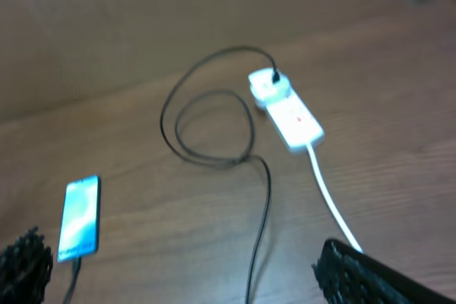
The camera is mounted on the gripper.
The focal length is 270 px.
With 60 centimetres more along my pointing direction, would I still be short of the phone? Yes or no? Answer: No.
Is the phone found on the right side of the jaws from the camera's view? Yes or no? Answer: No.
